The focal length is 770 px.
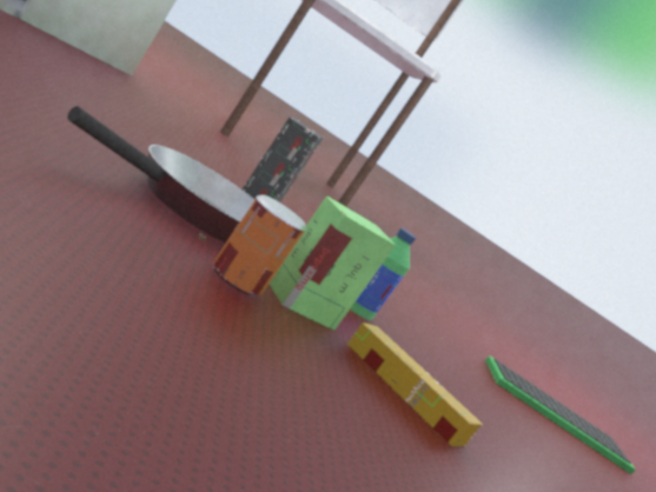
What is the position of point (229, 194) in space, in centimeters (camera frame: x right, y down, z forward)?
(-16.5, -8.5, 128.5)

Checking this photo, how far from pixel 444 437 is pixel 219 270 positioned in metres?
0.341

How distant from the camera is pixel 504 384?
4.616 feet

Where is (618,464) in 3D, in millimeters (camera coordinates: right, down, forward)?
(527, 397, 1426)

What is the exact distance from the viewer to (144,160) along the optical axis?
1041mm

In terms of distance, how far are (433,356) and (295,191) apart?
2.632 ft

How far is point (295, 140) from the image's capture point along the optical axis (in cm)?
134.0

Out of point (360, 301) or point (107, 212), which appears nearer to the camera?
point (107, 212)

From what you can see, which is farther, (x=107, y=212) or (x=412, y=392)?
(x=412, y=392)

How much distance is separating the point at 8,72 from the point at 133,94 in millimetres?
560

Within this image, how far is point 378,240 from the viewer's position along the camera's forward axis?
1.023m

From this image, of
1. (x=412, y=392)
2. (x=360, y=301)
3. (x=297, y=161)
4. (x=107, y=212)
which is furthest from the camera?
(x=297, y=161)

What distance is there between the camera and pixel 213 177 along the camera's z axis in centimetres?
128.4

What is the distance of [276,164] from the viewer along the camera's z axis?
1.349 metres

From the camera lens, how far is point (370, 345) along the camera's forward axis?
40.19 inches

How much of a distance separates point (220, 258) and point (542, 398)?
2.566ft

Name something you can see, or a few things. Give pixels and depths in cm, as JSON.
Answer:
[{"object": "box", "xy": [331, 264], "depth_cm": 101.3}, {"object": "keyboard", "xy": [558, 413], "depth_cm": 142.6}, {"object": "can", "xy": [259, 246], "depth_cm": 93.7}]

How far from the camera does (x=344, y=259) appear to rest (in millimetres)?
1017
